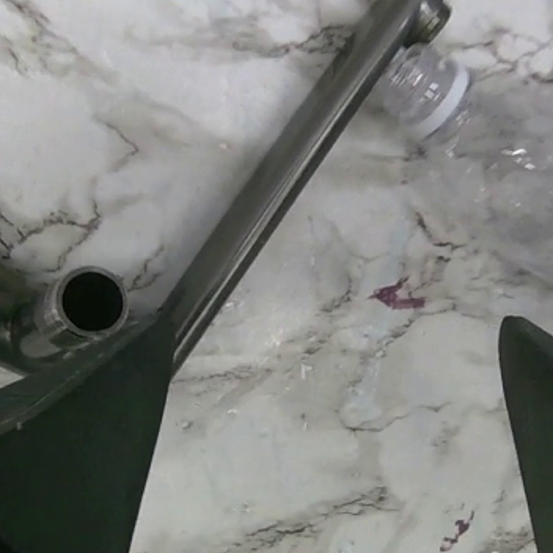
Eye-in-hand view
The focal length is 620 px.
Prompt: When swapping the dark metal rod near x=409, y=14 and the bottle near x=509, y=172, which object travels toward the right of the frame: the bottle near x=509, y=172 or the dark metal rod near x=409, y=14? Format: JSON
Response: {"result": "the dark metal rod"}

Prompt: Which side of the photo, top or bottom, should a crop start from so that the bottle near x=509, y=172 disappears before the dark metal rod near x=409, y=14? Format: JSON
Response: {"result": "bottom"}

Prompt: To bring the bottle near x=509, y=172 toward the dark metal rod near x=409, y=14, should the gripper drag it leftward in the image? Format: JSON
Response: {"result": "yes"}

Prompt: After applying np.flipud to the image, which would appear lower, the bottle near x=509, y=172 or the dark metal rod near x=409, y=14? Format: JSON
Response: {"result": "the dark metal rod"}

